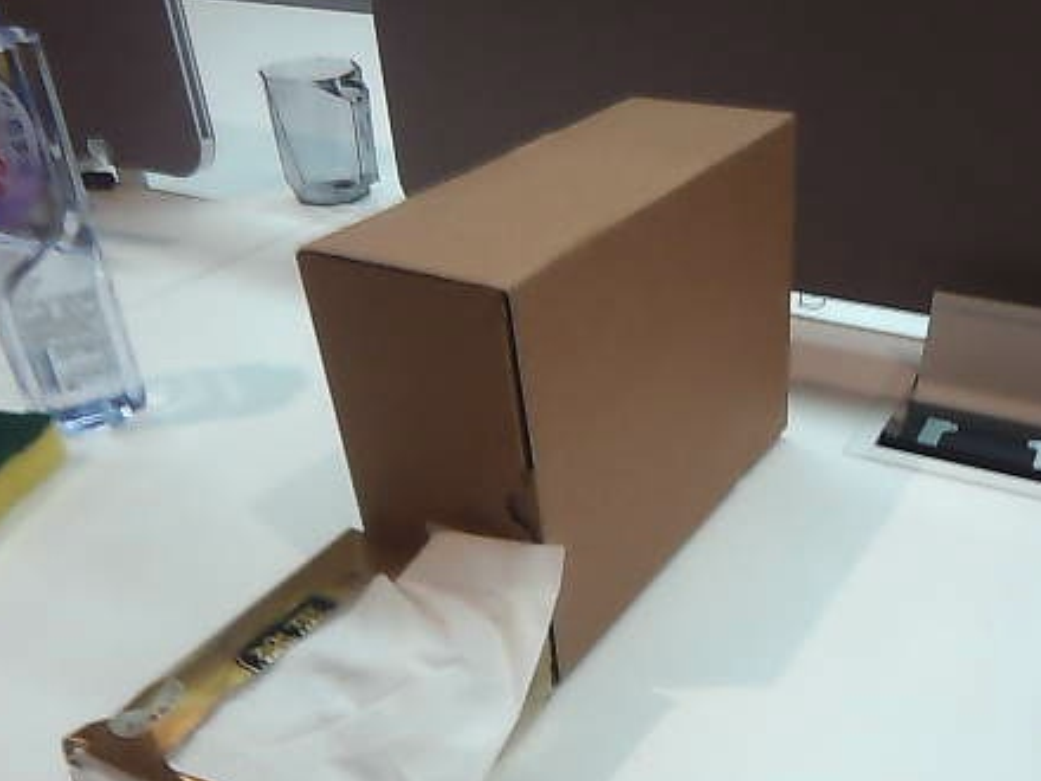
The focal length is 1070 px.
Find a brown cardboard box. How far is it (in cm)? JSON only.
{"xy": [554, 334], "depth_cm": 37.0}
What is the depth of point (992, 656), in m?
0.455
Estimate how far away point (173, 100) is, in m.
0.871
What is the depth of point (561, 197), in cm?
41.4
